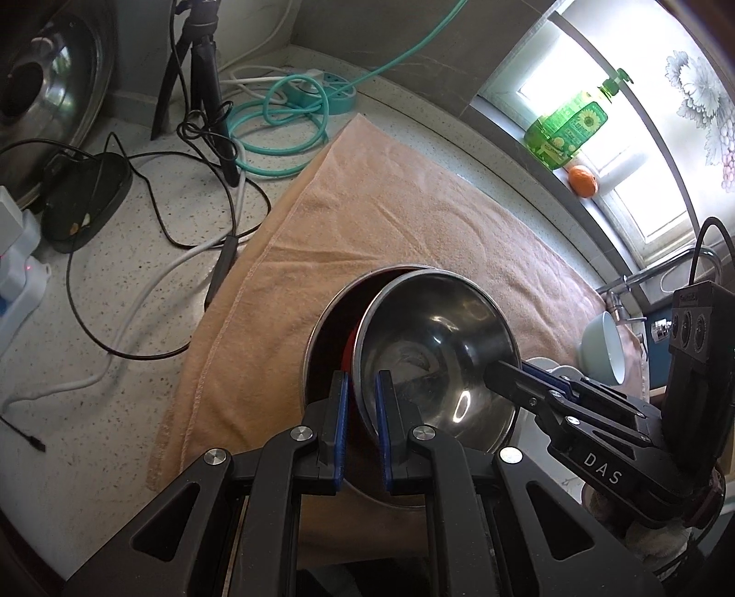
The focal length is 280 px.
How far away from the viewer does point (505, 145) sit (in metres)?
0.422

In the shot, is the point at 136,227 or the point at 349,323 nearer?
the point at 349,323

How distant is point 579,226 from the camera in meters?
0.472

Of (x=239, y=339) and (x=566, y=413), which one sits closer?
(x=566, y=413)

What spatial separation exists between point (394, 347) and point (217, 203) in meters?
0.225

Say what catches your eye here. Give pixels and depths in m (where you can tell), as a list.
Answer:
- tripod [206,82]
- green soap bottle [570,128]: 0.322 m
- orange [583,182]: 0.408 m
- pale blue bowl [603,348]: 0.263 m
- tan towel [368,202]: 0.267 m
- larger steel bowl [335,317]: 0.138 m

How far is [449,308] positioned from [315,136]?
27.6 cm

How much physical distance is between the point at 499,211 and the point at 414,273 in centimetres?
29.4

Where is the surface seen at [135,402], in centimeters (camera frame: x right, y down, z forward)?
(-18.2, 7.8, 16.3)

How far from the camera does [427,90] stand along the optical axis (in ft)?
1.266

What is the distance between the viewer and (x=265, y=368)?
0.185 metres

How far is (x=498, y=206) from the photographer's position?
364 millimetres

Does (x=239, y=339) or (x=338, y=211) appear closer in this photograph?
(x=239, y=339)

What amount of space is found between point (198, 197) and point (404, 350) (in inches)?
9.84

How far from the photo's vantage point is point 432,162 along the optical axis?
342mm

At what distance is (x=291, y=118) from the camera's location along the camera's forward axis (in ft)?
1.040

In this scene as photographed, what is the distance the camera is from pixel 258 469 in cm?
6.1

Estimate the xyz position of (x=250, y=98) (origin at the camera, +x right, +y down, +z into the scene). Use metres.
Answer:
(-0.170, -0.314, 0.320)
